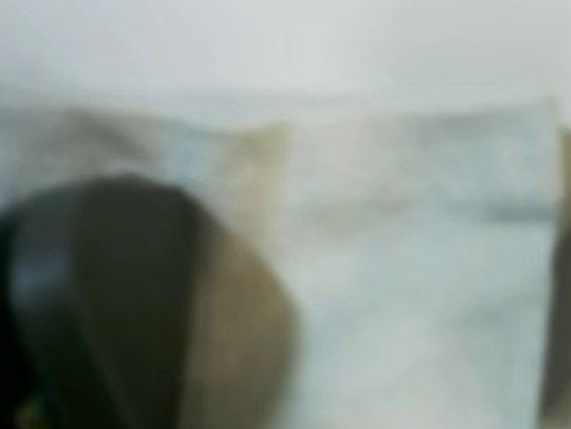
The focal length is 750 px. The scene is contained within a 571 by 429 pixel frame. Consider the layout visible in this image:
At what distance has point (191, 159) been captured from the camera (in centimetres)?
11.6

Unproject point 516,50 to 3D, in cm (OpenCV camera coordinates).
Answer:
(3.4, -2.4, 10.8)

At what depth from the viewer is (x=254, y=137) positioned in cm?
11.5

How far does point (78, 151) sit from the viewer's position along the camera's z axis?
4.71 inches

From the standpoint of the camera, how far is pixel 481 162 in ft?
0.356

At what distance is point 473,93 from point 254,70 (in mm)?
32

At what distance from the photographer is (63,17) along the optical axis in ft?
0.388

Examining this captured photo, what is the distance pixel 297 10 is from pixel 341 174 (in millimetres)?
24

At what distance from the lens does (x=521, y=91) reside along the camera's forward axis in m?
0.108

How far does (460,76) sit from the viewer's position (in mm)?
109

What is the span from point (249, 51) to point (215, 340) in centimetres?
4.4

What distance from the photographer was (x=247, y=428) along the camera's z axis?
0.310ft

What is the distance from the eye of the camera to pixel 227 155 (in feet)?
0.377

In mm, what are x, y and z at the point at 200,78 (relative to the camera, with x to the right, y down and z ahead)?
(-12, -19, 116)

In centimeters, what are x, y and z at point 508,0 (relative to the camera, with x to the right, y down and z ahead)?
(3.2, -3.0, 10.7)
